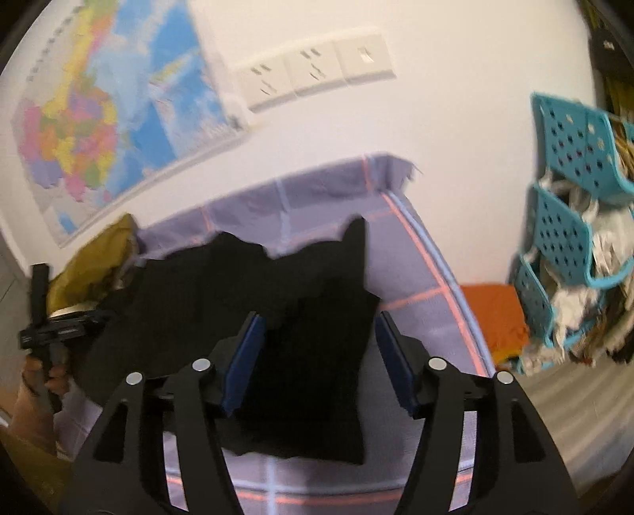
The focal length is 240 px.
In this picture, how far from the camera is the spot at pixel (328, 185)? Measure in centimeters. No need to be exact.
41 centimeters

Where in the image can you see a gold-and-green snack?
not in frame

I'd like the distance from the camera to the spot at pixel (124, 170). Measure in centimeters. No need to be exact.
38 centimeters

